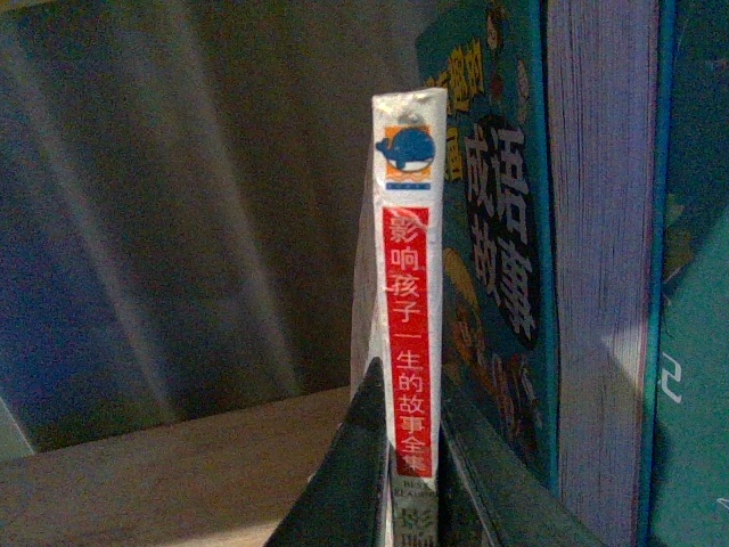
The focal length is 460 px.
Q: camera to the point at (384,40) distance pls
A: That's 39.5 cm.
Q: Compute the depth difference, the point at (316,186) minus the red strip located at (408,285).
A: Something like 36.4 cm.
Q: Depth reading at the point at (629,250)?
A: The camera is 14.7 cm from the point at (629,250).
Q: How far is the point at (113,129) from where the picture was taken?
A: Its depth is about 39.9 cm.
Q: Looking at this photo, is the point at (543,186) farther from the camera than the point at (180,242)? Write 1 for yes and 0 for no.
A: 0
